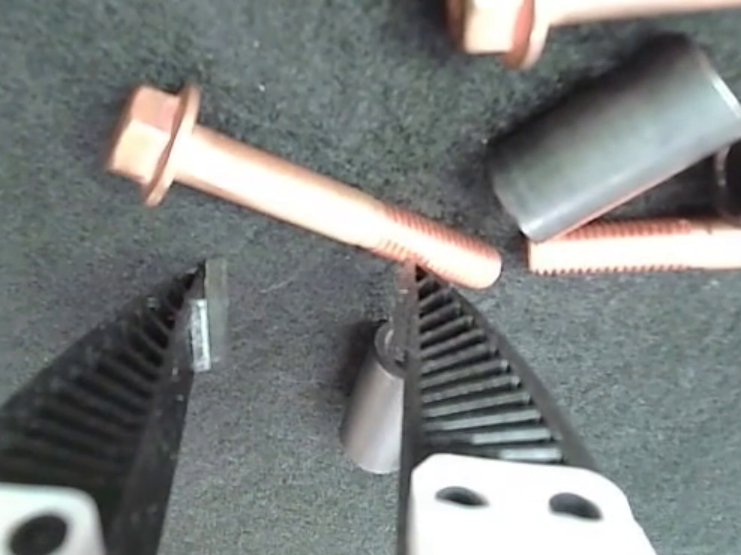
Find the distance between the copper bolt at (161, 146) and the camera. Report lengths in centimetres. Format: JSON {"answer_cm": 10.2}
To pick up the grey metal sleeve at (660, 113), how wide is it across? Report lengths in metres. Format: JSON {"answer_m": 0.016}
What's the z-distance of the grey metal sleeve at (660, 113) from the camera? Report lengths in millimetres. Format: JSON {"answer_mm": 90}
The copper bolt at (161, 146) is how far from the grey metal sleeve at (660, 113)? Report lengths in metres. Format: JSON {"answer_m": 0.069}
